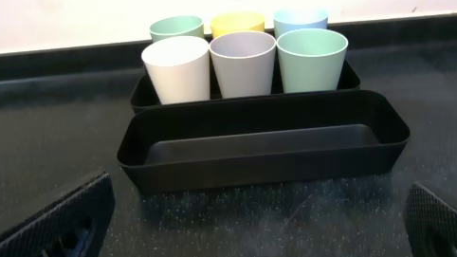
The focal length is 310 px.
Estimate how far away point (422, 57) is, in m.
0.462
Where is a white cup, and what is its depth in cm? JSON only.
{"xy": [187, 77], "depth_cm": 33.6}
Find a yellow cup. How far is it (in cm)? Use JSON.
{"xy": [242, 18], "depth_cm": 44.4}
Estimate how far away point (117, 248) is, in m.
0.241
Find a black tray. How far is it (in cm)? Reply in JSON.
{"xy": [321, 135], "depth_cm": 33.5}
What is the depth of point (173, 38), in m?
0.382
